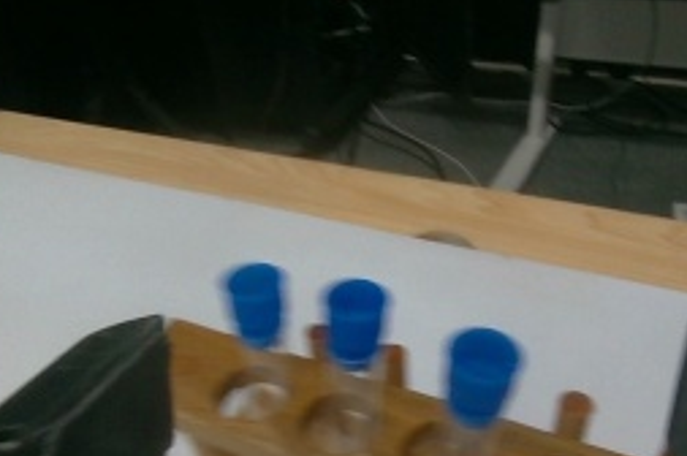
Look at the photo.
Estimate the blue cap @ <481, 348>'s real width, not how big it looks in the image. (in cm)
1.3 cm

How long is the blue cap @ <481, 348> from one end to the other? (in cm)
2.2 cm

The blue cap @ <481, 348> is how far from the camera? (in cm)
12.7 cm

